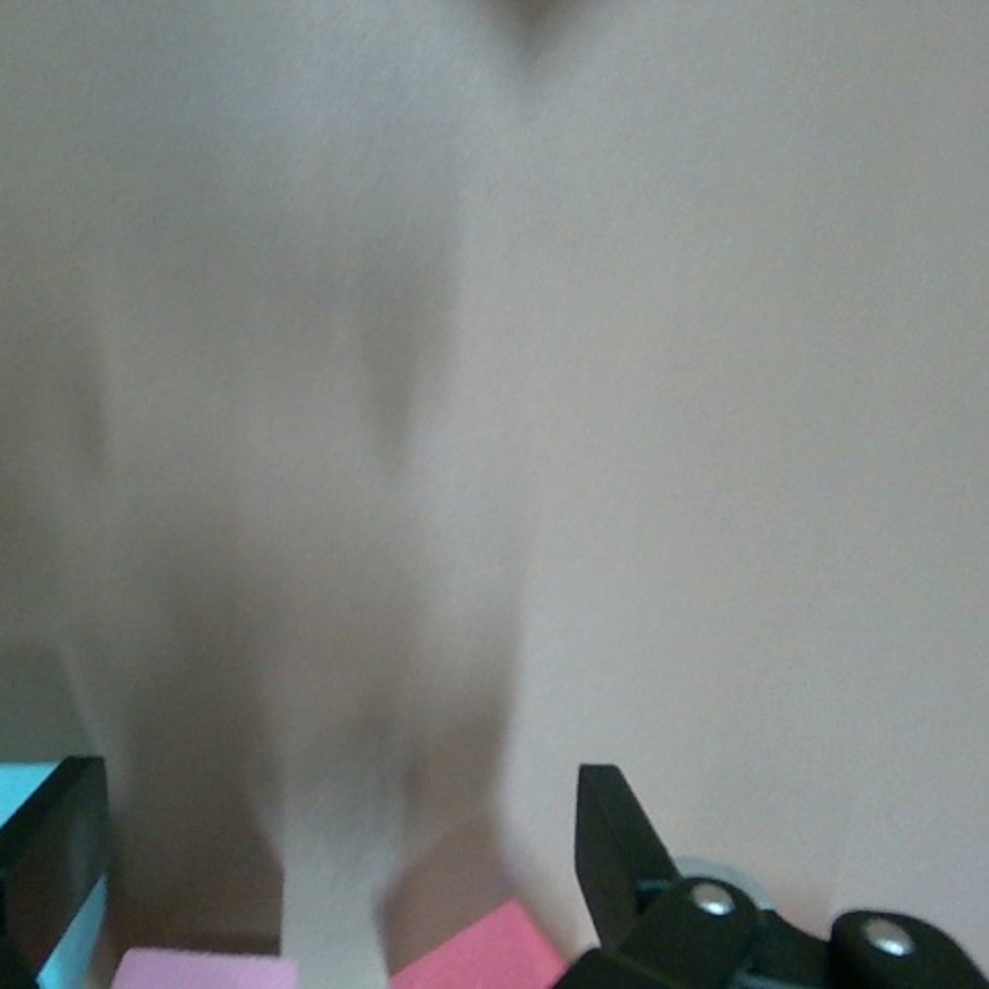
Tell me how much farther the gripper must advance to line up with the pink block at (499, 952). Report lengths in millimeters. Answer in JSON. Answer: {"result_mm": 121}
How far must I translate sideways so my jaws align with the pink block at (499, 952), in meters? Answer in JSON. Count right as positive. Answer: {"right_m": 0.049}
